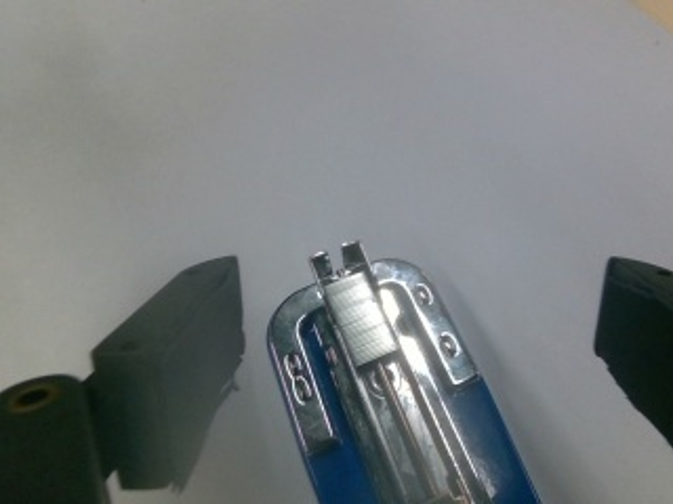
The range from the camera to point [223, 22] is two hundred forty-three millimetres.
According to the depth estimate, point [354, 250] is one hundred twenty-three millimetres from the camera.
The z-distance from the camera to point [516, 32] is two hundred sixteen millimetres.
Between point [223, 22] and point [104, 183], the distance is one hundred nine millimetres.
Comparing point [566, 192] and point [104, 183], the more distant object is point [104, 183].
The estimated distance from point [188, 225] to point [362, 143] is seventy-eight millimetres.
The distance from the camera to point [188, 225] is one hundred eighty-two millimetres.
